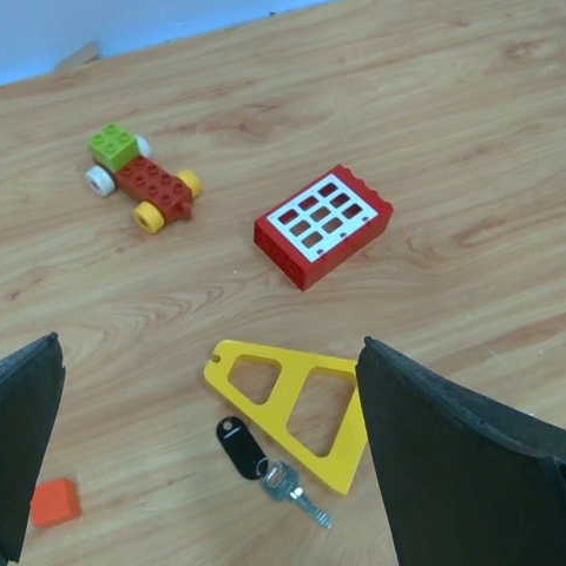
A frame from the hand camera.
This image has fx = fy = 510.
Input: Pushing the orange block near x=53, y=500 in a straight line until it touches the key near x=280, y=482: which way does the orange block near x=53, y=500 travel in the camera's view, right or left?
Options: left | right
Output: right
Input: If x were measured rightward from the left edge, which of the orange block near x=53, y=500 and the image centre would have the higher x, the centre or the object?
Options: the object | the centre
Output: the centre
Input: In a 180-degree rotated copy of this photo, is the gripper to the left of the key near x=280, y=482?
Options: no | yes
Output: no
